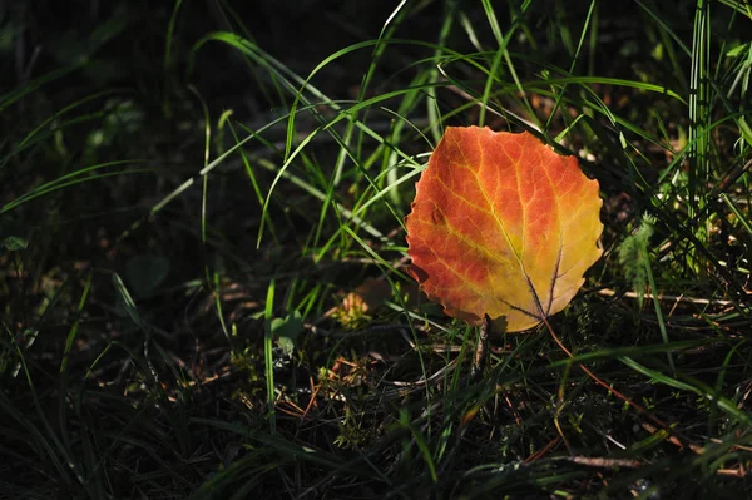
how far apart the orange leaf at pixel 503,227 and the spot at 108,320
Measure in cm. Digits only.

14.1

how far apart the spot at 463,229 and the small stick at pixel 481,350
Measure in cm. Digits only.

3.2

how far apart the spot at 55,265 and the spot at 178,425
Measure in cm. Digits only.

10.2

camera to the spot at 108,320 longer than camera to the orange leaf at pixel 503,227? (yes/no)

yes

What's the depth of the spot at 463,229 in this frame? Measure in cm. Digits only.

27.8

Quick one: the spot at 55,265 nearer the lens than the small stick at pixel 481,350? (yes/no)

no

